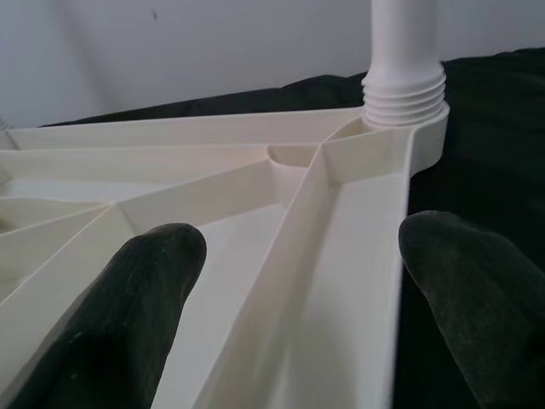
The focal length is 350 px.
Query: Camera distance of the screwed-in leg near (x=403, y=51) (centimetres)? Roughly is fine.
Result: 22 cm
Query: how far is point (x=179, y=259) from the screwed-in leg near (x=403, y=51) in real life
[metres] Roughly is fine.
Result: 0.20 m
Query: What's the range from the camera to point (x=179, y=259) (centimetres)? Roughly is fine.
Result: 8 cm
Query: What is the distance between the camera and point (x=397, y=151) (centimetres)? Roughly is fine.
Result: 23 cm
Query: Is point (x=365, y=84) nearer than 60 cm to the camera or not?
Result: yes
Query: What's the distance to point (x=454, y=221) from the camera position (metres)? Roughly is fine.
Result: 0.08 m
